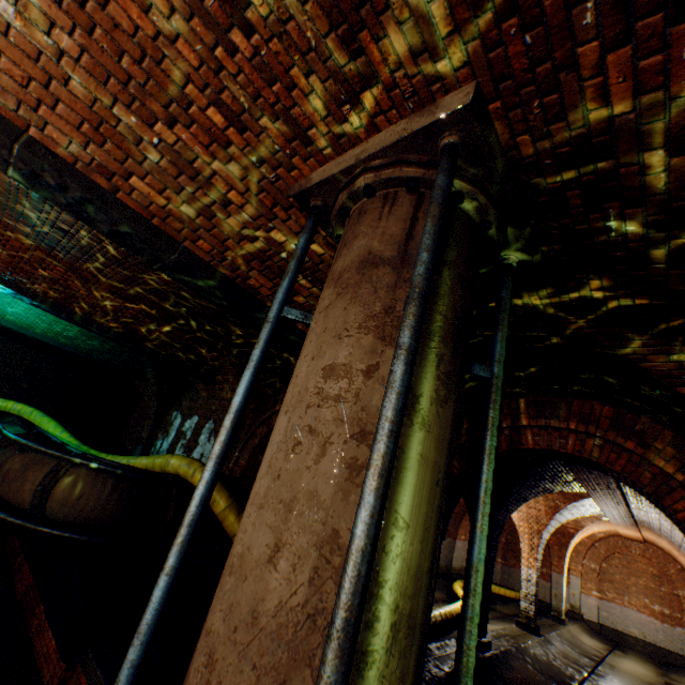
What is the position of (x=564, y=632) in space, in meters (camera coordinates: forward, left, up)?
(13.44, -8.71, -11.36)

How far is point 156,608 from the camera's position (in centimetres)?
162

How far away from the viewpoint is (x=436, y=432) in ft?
5.54

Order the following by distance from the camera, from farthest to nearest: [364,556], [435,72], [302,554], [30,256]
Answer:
[30,256], [435,72], [302,554], [364,556]

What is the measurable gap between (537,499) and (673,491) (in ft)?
31.7

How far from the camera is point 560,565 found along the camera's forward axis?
15375 millimetres

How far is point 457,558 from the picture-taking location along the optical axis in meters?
18.7

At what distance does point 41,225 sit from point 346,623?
5846 mm

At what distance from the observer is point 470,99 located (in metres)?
1.74

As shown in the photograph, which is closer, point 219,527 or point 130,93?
point 130,93

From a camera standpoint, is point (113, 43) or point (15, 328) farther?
point (15, 328)

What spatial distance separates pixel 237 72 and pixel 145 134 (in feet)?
2.95

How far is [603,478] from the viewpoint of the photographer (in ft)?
25.0

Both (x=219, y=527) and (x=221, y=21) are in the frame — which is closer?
(x=221, y=21)

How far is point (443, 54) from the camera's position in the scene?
1.69m

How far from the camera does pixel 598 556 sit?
18234 mm

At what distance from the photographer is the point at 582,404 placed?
4.54 meters

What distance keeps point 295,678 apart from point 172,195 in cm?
319

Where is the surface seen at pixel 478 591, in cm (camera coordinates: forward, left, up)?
(177, -71, -129)

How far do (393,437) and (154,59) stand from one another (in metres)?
2.54

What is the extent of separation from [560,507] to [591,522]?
186 inches

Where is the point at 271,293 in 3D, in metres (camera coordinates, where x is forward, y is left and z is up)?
(3.86, 0.80, 0.55)

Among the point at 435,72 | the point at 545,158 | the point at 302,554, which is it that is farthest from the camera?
the point at 545,158
